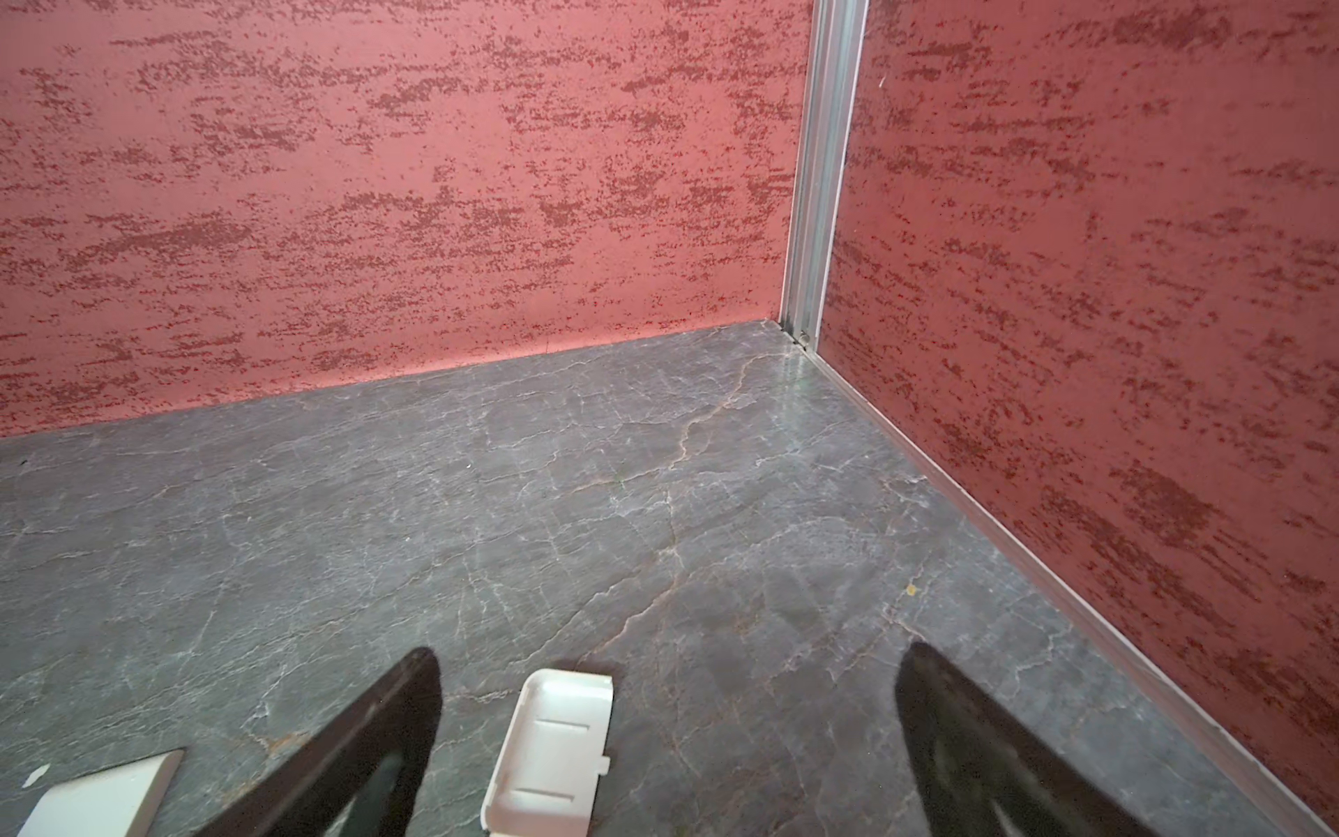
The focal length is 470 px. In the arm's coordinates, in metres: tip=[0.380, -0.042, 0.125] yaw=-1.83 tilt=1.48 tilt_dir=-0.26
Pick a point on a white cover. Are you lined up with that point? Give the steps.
White cover: pixel (550, 753)
Spot straight below the gripper: below the picture
Offset right in the picture ≈ -0.049 m
Offset up in the picture ≈ 0.035 m
Picture right, in the arm's axes = (cos(yaw), sin(yaw)) = (cos(-1.83), sin(-1.83)) = (-0.256, -0.967)
Picture up, in the arm's axes = (-sin(yaw), cos(yaw)) = (0.967, -0.256)
Move = offset right * picture right + offset up * picture up = -0.049 * (-0.256, -0.967) + 0.035 * (0.967, -0.256) = (0.046, 0.038) m
Goal = tip + move = (0.380, -0.042) + (0.046, 0.038) = (0.426, -0.004) m
Distance to move = sqrt(0.046^2 + 0.038^2) = 0.060 m
Lined up (within 0.02 m)? 0.060 >= 0.02, so no
